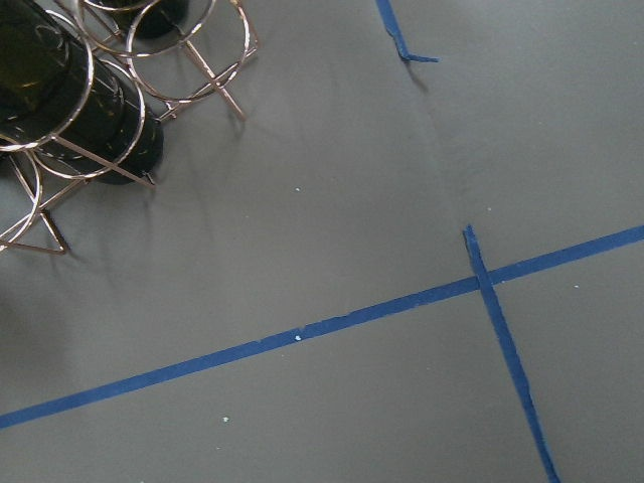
Of pixel (472, 100) and pixel (32, 120), the one nearer the lens is pixel (32, 120).
Measured from the camera, pixel (188, 459) is 33.5 cm away.
Looking through the camera, pixel (566, 332) is about 31.7 cm away.
The estimated depth of pixel (262, 248) from the camera is 35.0 cm.
The distance between the lens and pixel (500, 367) is 31.9 cm.
The distance from the camera to pixel (373, 414) is 32.4 cm.
